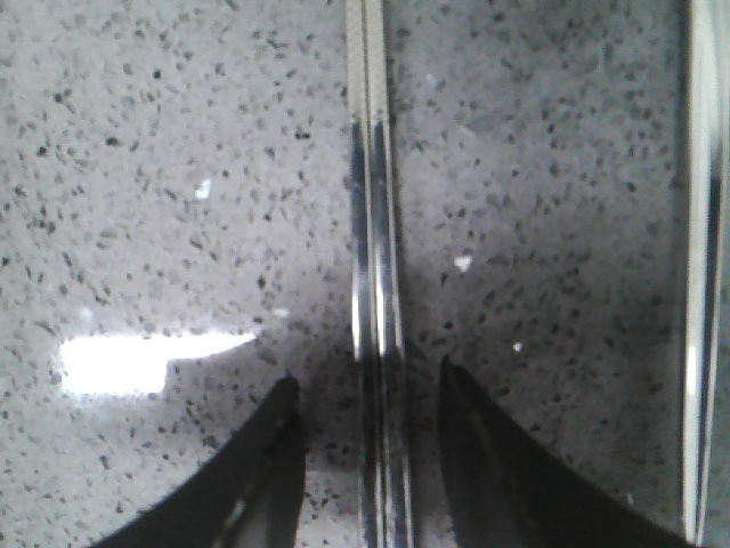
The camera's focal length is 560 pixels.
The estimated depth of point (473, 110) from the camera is 11.8 cm.
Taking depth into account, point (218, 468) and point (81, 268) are 6.7 cm apart.
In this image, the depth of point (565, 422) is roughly 12.4 cm.
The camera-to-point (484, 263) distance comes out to 12.2 cm.
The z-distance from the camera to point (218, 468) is 8.0 cm.
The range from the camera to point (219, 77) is 12.0 cm.
